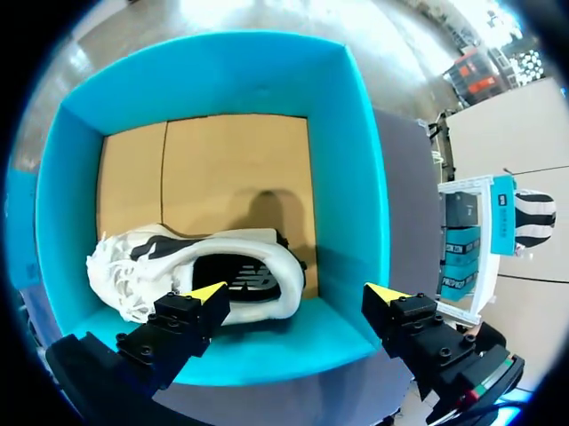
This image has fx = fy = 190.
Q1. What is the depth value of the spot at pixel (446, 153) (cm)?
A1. 150.3

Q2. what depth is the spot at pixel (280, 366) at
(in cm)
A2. 11.6

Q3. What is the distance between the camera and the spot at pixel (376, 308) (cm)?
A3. 9.1

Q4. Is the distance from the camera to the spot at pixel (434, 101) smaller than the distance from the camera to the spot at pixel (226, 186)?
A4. no

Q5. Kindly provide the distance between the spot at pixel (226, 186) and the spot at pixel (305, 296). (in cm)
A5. 18.4

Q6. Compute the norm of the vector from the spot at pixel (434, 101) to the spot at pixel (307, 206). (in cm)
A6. 264.3

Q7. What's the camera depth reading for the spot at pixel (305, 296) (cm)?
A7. 24.8

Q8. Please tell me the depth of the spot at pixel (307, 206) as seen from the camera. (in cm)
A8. 25.2

